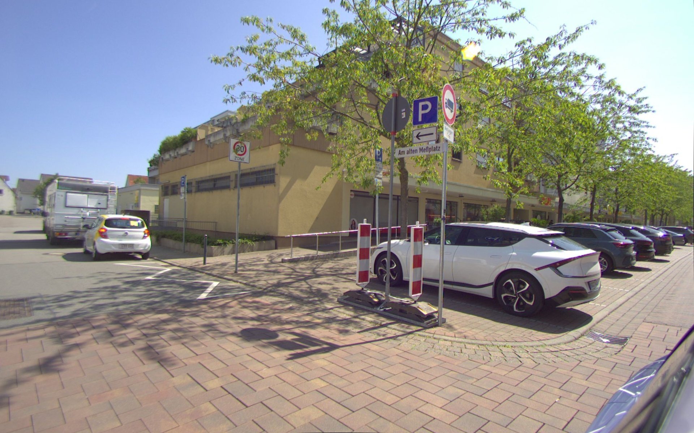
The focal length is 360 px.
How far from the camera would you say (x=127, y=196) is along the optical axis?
4687cm

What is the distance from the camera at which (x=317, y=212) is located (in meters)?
16.1

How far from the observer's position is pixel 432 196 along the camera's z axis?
22.1 metres

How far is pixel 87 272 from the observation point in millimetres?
9209

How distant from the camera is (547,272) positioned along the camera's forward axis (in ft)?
19.2

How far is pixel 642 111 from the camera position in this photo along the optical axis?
62.7 ft

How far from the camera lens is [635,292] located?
27.9 feet

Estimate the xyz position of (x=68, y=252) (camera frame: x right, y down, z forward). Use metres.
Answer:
(-10.64, 1.49, 13.92)

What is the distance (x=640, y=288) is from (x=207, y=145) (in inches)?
752

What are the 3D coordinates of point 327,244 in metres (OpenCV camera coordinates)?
(-0.66, 1.42, 16.33)

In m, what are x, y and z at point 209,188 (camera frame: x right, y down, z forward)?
(-7.36, -1.26, 19.89)

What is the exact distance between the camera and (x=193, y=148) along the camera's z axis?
2187 cm

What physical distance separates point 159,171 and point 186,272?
20.4 meters

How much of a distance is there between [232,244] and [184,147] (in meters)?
11.9

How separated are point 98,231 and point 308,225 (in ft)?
25.0

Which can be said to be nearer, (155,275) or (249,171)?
(155,275)

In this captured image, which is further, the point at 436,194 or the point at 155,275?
the point at 436,194

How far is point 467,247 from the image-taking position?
22.8 ft

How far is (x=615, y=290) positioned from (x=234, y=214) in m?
15.1

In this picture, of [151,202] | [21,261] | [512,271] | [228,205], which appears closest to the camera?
[512,271]

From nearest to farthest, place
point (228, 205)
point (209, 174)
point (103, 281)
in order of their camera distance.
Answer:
point (103, 281) → point (228, 205) → point (209, 174)

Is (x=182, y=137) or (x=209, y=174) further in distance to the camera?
(x=182, y=137)

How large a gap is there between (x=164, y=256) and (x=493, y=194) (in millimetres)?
19060
